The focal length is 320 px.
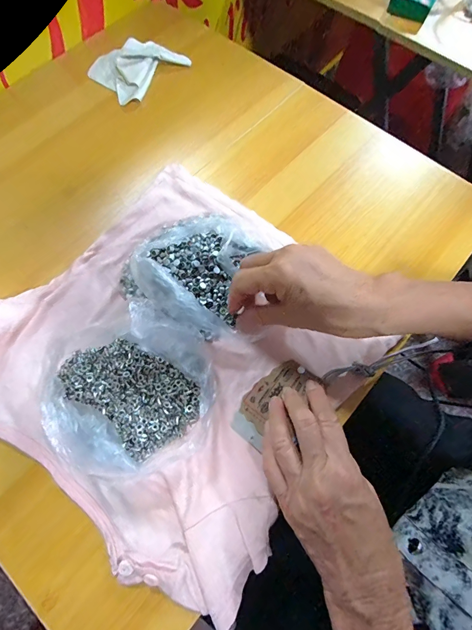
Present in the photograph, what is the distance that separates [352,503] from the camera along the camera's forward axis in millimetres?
219

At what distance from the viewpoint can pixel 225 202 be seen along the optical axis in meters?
0.37

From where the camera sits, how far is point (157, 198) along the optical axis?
1.203 ft

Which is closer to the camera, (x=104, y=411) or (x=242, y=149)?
(x=104, y=411)

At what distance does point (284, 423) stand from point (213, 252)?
0.18m

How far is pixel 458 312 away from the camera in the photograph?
9.35 inches

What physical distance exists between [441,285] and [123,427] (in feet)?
0.94

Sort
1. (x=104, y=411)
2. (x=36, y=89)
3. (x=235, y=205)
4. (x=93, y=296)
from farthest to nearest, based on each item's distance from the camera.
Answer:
(x=36, y=89)
(x=235, y=205)
(x=93, y=296)
(x=104, y=411)

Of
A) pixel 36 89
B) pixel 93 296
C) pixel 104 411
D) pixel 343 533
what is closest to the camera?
pixel 343 533

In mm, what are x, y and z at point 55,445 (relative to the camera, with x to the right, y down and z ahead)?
(-140, 101, 250)

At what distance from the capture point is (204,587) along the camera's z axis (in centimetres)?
24.6

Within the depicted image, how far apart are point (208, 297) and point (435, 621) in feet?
0.99

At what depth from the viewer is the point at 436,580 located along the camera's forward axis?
0.23 m

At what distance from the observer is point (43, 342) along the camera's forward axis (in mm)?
312

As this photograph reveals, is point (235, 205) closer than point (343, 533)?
No

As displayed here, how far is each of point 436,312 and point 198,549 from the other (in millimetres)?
259

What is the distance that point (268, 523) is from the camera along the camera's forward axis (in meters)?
0.27

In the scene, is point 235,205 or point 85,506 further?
point 235,205

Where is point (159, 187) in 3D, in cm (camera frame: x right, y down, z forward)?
(-8.8, -14.6, 37.0)

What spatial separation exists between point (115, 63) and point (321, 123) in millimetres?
295

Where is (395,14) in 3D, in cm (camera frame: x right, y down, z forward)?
(23.9, -45.0, 48.1)

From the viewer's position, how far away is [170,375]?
0.975 ft

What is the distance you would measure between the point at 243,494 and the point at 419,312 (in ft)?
0.67
